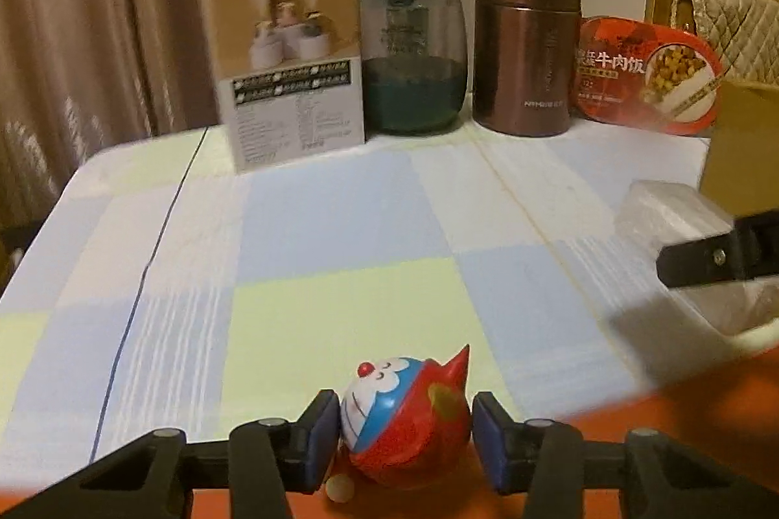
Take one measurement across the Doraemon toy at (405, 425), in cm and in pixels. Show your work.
Actual span ≈ 4.1 cm
Opposite edges: (404, 357), (407, 488)
Span in the image = sqrt((407 - 404)^2 + (488 - 357)^2) = 131 px
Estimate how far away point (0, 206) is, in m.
1.174
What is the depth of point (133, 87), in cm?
111.7
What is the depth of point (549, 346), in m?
0.264
